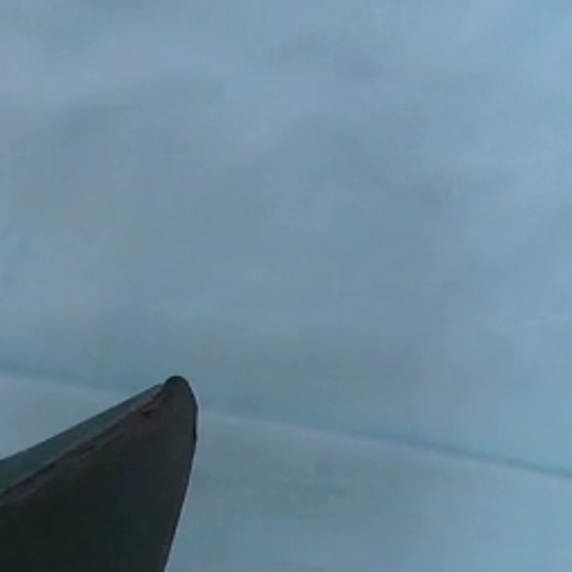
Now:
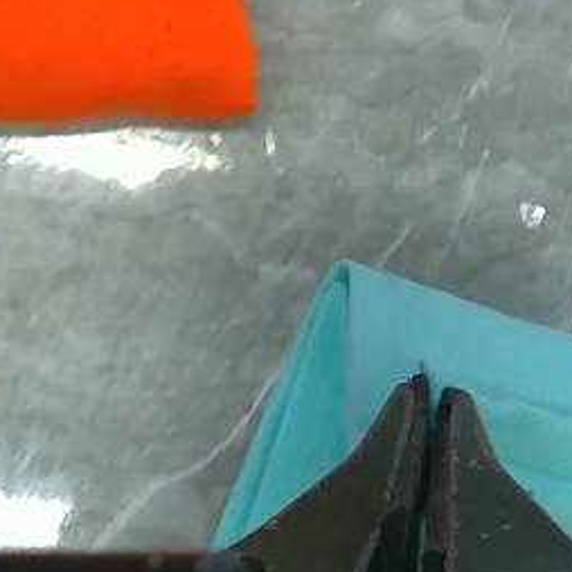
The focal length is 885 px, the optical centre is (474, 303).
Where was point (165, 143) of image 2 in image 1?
out of view
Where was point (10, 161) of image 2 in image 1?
out of view
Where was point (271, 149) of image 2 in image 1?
out of view
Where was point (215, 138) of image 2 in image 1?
out of view
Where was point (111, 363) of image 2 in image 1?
out of view
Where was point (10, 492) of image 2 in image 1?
out of view
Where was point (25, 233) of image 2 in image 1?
out of view
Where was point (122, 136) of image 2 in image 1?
out of view
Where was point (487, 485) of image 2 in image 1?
on the gripper
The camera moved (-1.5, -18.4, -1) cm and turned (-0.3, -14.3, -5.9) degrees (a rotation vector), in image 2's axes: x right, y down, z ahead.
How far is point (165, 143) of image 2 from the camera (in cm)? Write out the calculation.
In image 1: out of view, so can't triangulate
Estimated depth ~ 20.7 cm
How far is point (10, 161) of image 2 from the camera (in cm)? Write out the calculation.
In image 1: out of view, so can't triangulate
Estimated depth ~ 19.8 cm
